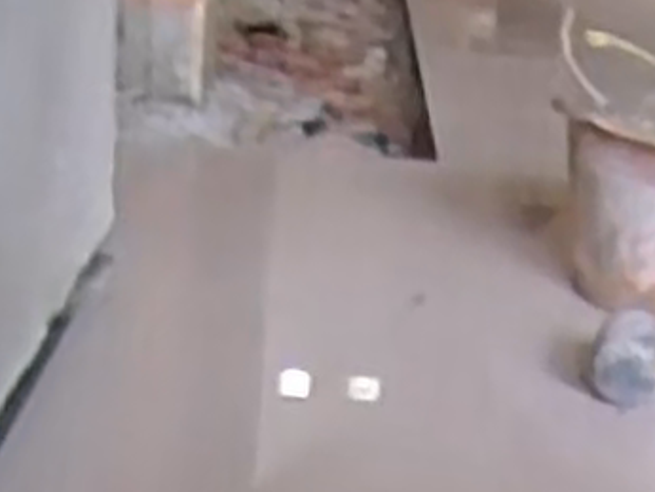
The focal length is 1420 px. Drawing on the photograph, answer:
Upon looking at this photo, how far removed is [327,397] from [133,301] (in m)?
0.205

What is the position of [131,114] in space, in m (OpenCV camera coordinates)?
(-0.285, -0.193, 2.144)

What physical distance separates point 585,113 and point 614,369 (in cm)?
29.6

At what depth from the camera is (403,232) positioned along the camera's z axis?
1.587 meters

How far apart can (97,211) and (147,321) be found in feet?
0.377

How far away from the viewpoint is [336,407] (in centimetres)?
138.7

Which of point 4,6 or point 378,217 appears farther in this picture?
point 378,217

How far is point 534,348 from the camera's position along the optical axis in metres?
1.264

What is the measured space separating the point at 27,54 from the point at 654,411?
564mm

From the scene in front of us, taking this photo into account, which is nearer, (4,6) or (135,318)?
(4,6)

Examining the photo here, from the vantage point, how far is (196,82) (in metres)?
2.216

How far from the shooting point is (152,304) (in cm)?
137.0

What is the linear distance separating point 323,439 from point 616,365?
1.088 ft

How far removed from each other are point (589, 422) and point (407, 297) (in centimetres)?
26.1

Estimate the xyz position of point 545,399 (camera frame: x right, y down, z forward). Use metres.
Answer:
(0.189, 0.134, 1.219)

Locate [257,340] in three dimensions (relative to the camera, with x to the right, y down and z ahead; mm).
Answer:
(-67, 92, 1392)

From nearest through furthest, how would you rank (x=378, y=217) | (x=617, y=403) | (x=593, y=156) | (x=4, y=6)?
(x=4, y=6), (x=617, y=403), (x=593, y=156), (x=378, y=217)

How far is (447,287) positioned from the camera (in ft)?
4.676

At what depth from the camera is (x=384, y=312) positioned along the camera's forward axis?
54.50 inches

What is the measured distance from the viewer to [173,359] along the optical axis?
53.66 inches

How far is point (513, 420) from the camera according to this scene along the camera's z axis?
123.0 cm

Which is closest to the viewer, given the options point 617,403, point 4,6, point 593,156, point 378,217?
point 4,6

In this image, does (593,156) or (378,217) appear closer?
(593,156)
